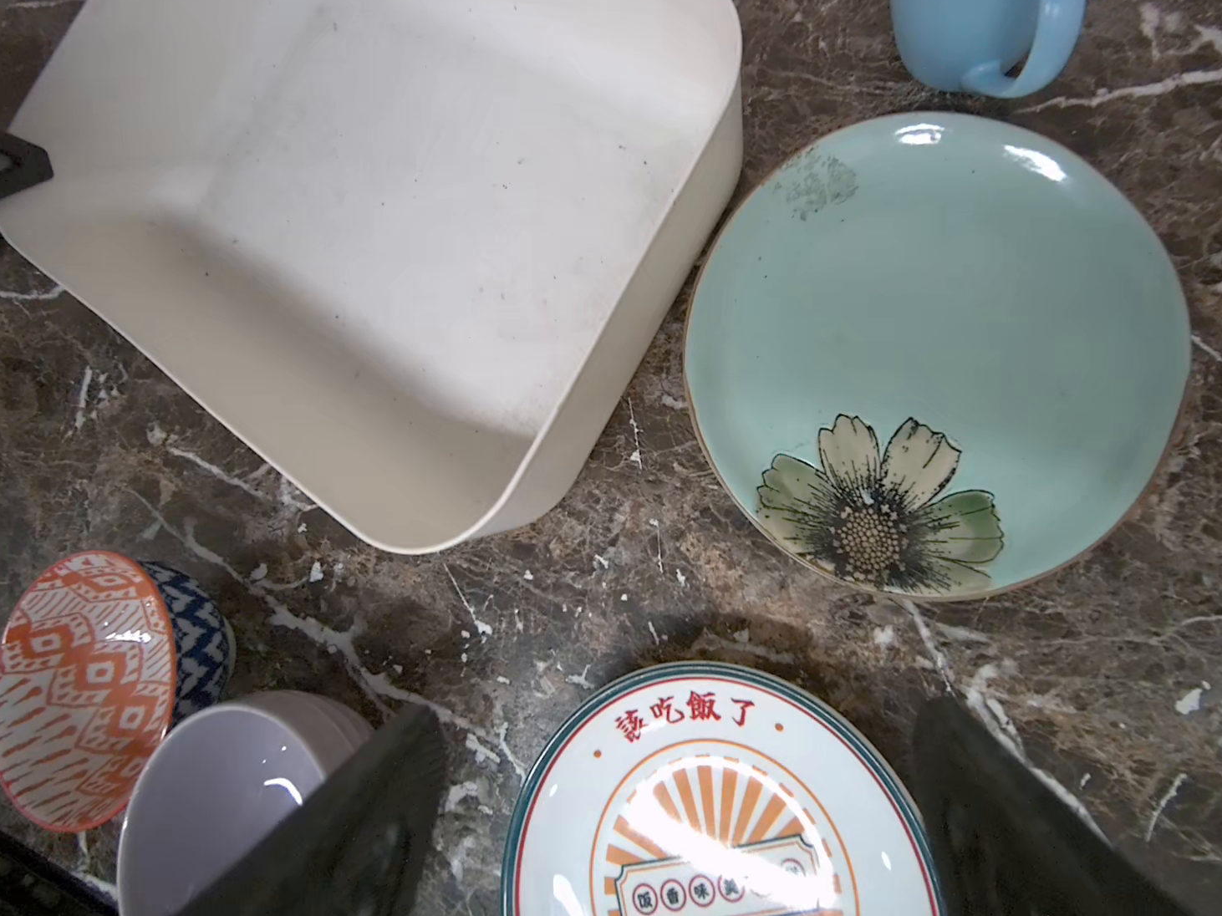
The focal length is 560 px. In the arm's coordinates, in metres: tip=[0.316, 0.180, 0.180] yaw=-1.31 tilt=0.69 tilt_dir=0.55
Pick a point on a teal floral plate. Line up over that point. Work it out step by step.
Teal floral plate: pixel (939, 344)
Going straight down, the gripper lands at: (763, 602)
Offset right in the picture ≈ 0.083 m
Offset up in the picture ≈ 0.106 m
Picture right, in the arm's axes = (cos(yaw), sin(yaw)) = (cos(-1.31), sin(-1.31)) = (0.258, -0.966)
Picture up, in the arm's axes = (-sin(yaw), cos(yaw)) = (0.966, 0.258)
Move = offset right × picture right + offset up × picture up = 0.083 × (0.258, -0.966) + 0.106 × (0.966, 0.258) = (0.124, -0.053) m
Target = tip + move = (0.316, 0.180) + (0.124, -0.053) = (0.440, 0.127) m
Distance to move = √(0.124² + (-0.053)²) = 0.135 m
Already lined up (within 0.02 m)? 0.135 ≥ 0.02, so no
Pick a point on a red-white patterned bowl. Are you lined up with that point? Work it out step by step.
Red-white patterned bowl: pixel (81, 675)
Going straight down, the gripper lands at: (763, 602)
Offset right in the picture ≈ -0.364 m
Offset up in the picture ≈ -0.039 m
Picture right, in the arm's axes = (cos(yaw), sin(yaw)) = (cos(-1.31), sin(-1.31)) = (0.258, -0.966)
Picture up, in the arm's axes = (-sin(yaw), cos(yaw)) = (0.966, 0.258)
Move = offset right × picture right + offset up × picture up = -0.364 × (0.258, -0.966) + (-0.039) × (0.966, 0.258) = (-0.132, 0.342) m
Target = tip + move = (0.316, 0.180) + (-0.132, 0.342) = (0.184, 0.522) m
Distance to move = √((-0.132)² + 0.342²) = 0.367 m
Lined up (within 0.02 m)? 0.367 ≥ 0.02, so no
